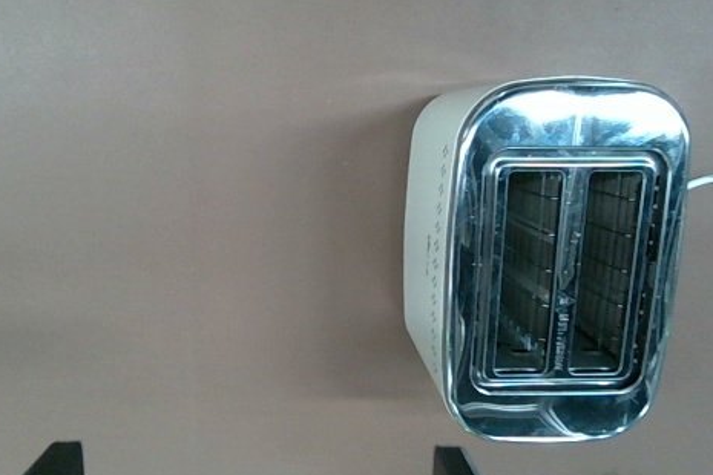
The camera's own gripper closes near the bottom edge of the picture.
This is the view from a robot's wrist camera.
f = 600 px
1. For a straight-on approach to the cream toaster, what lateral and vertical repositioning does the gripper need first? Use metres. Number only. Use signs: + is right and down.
[0.181, -0.025]
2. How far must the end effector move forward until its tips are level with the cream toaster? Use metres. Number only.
0.225
